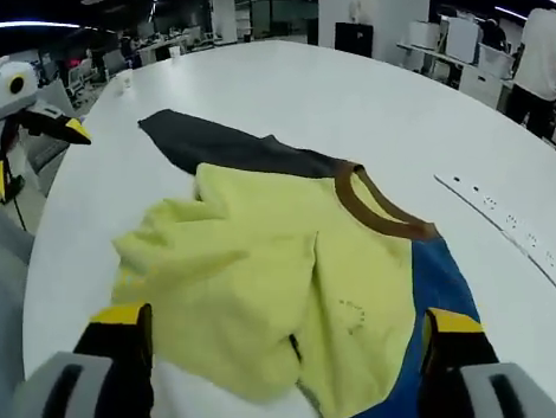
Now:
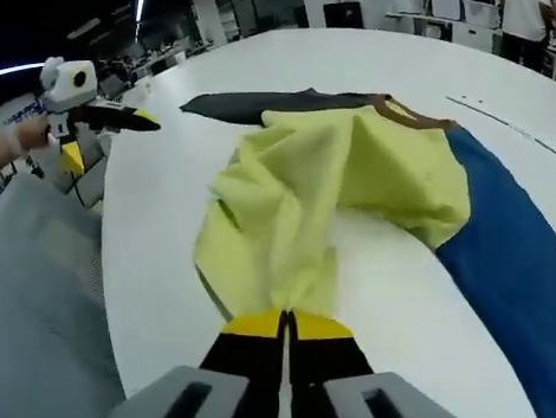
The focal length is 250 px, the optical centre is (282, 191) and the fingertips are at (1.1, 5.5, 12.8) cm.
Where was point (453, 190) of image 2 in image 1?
[388, 343]
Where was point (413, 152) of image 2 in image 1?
[358, 272]
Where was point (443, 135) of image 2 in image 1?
[408, 248]
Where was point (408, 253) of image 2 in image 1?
out of view
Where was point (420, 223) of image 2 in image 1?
[323, 385]
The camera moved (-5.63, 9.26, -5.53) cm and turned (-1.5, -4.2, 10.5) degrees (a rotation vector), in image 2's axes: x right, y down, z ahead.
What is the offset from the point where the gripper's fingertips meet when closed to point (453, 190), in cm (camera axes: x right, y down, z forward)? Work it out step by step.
Same point in image 1: (388, 343)
Lens distortion: too large to triangulate
Estimated depth ≈ 18.5 cm
Right of the camera ≈ 15.3 cm
Down from the camera ≈ -0.2 cm
From the fingertips = (right, down, depth) - fingertips = (15.3, -0.2, 18.5) - (1.1, 5.5, 12.8) = (14.2, -5.7, 5.7) cm
If I closed now, would that point be between the fingertips? no
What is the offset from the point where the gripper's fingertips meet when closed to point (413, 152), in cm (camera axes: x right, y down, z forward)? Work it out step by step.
Same point in image 1: (358, 272)
Lens distortion: too large to triangulate
Estimated depth ≈ 24.0 cm
Right of the camera ≈ 14.1 cm
Down from the camera ≈ -4.3 cm
From the fingertips = (right, down, depth) - fingertips = (14.1, -4.3, 24.0) - (1.1, 5.5, 12.8) = (13.0, -9.8, 11.2) cm
If I closed now, would that point be between the fingertips? no
